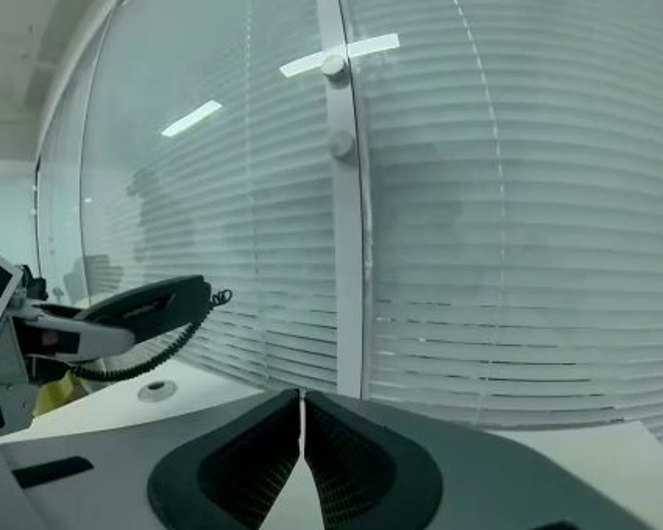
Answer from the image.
Can the camera see the handset right now? Answer: yes
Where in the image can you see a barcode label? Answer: not found
Does the point at [473, 198] or the point at [287, 343] sit farther from the camera? Answer: the point at [287, 343]
